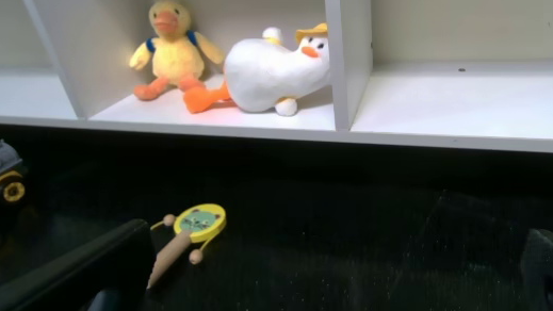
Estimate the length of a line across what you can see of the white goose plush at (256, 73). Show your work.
True span ≈ 7.5 cm
Edge pixels: (254, 39), (260, 111)
Span in pixels = √((260 − 254)² + (111 − 39)²) = 72 px
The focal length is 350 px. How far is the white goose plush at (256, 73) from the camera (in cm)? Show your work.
Distance from the camera = focal length × true span / span in pixels = 350 × 7.5 / 72 = 36.5 cm
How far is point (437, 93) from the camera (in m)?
0.375
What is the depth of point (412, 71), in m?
0.442
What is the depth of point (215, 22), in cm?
48.7
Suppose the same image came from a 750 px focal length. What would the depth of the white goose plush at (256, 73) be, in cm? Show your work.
Distance from the camera = focal length × true span / span in pixels = 750 × 7.5 / 72 = 78.1 cm
